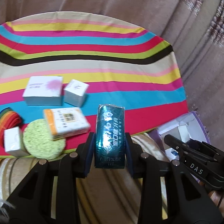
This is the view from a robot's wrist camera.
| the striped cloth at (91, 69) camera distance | 12.6 in |
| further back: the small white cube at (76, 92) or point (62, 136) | the small white cube at (76, 92) |
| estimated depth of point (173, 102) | 14.7 in |
